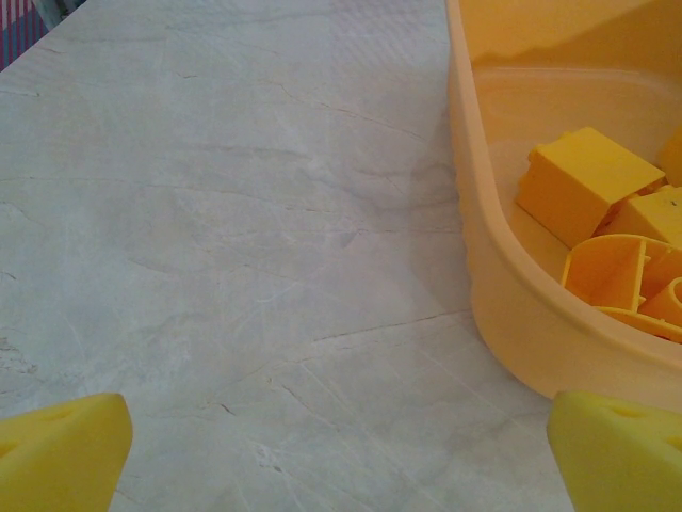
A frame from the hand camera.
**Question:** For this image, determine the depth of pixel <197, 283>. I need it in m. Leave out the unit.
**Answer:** 0.178

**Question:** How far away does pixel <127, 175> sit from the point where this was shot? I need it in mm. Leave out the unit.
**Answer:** 220

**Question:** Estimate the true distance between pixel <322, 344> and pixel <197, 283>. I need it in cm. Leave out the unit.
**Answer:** 6.1

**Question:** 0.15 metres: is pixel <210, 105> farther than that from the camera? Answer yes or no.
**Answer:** Yes

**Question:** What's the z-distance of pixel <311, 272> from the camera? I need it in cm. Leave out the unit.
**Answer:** 18.1

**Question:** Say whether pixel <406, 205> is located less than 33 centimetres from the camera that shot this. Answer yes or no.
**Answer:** Yes

